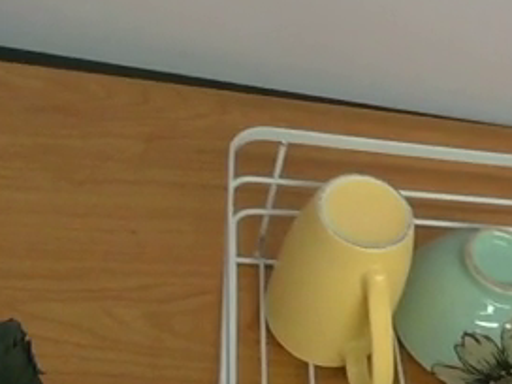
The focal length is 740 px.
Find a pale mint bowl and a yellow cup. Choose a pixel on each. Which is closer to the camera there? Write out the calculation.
Pale mint bowl: pixel (477, 304), depth ≈ 46.3 cm
Yellow cup: pixel (339, 275), depth ≈ 40.7 cm
Compare the depths: 40.7 < 46.3
Answer: yellow cup
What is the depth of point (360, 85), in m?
0.64
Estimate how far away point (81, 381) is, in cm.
41.9
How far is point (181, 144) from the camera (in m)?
0.55
